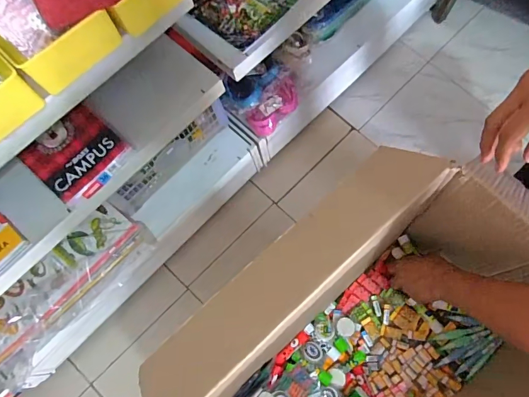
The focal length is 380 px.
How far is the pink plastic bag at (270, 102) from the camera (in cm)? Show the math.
Endpoints: (295, 83), (250, 130)
Real span ≈ 18.8 cm
Apparent span = √((295 - 250)² + (130 - 83)²) = 65 px
Distance = focal length · real span / apparent span = 380 · 18.8 / 65 = 109.9 cm
